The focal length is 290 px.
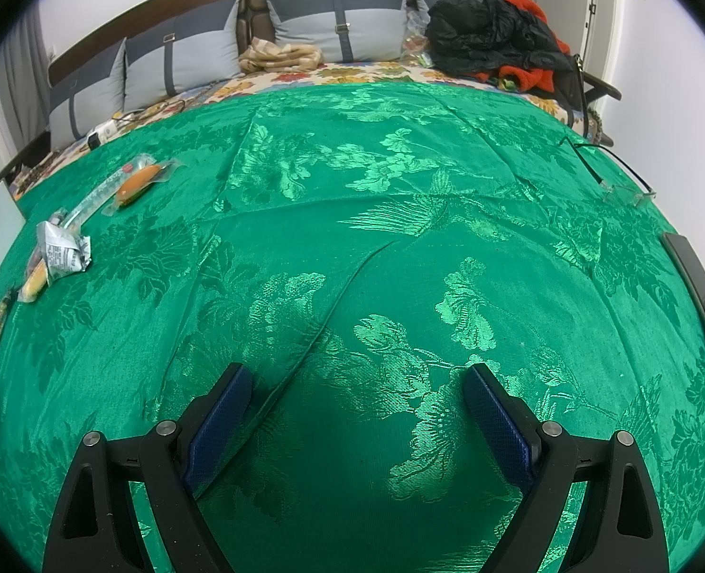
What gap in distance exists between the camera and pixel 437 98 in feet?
1.155

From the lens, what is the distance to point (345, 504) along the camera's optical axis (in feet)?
0.288

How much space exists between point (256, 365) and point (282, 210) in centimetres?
10.7

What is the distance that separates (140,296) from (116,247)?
0.074 meters

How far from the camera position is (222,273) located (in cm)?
15.5

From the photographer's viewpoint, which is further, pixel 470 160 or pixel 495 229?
pixel 470 160

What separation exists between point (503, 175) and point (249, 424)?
10.12 inches

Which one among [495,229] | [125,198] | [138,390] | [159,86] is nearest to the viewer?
[138,390]

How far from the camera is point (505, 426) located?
74 mm

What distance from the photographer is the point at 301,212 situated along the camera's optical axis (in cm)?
18.5

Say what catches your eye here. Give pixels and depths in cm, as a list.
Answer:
- floral sheet [357, 69]: 81.0 cm
- green brocade cloth [406, 239]: 16.8 cm

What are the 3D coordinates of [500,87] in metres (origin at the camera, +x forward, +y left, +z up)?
(0.708, -0.486, 0.655)

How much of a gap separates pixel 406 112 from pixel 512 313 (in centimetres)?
28.5

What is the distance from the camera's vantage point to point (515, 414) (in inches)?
2.97

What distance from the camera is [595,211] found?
0.193 m

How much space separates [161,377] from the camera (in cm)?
11.6

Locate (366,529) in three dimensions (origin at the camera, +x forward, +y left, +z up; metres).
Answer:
(0.081, -0.005, -0.090)

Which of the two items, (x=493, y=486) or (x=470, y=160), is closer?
(x=493, y=486)
